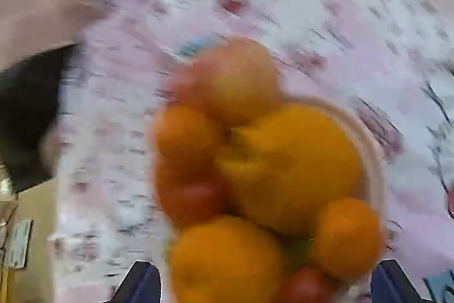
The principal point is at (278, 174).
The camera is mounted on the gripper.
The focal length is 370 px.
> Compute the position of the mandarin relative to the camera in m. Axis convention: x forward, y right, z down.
0.189, 0.042, 0.031
